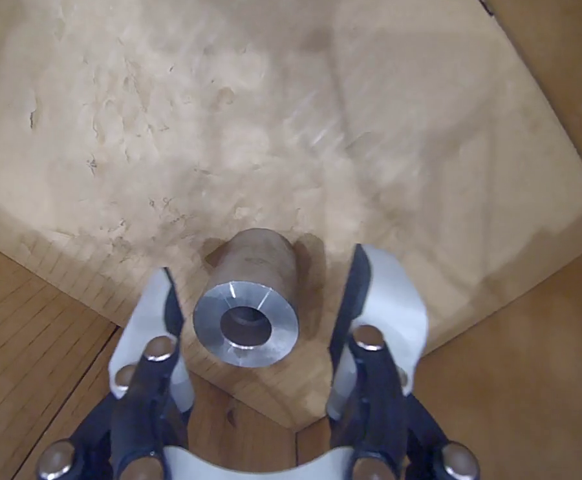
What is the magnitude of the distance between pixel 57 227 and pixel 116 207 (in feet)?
0.110

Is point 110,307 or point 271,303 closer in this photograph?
point 271,303

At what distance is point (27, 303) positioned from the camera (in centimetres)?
14.5

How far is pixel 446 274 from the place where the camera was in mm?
161

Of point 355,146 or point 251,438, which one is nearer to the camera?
point 355,146

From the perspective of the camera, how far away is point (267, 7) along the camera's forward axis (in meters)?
0.113

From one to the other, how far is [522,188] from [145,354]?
6.39 inches

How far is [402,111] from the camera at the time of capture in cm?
12.9

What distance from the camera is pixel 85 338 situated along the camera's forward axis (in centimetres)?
15.6

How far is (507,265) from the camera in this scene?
157mm

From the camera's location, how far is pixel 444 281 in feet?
0.534

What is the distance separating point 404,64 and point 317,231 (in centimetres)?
7.7

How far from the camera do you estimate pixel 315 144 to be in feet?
0.441

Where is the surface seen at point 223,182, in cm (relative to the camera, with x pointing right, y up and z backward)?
(-3.1, 2.5, -14.1)

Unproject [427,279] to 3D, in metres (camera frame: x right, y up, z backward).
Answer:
(0.070, -0.021, -0.163)

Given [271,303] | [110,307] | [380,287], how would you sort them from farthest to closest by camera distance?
[110,307], [271,303], [380,287]

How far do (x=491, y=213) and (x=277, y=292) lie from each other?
0.109 metres
